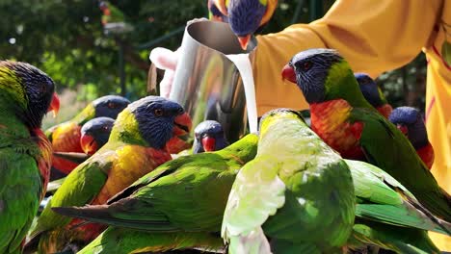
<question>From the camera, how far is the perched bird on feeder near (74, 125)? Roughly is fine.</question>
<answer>Around 1094 millimetres</answer>
